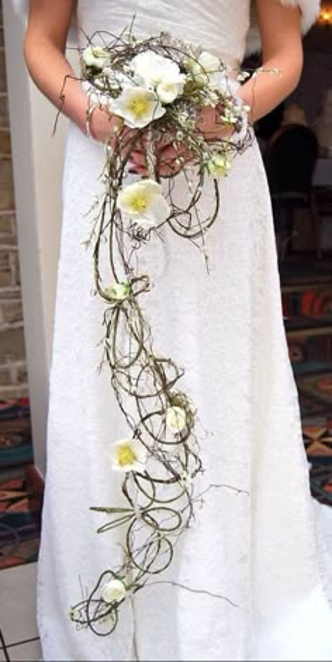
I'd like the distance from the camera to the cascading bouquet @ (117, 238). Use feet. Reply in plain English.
It's 6.0 ft away.
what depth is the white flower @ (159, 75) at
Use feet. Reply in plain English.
I'd say 5.4 ft.
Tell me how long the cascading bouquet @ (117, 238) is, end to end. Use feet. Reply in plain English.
Estimated 3.2 ft.
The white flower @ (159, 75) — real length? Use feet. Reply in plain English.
Around 0.3 ft long.
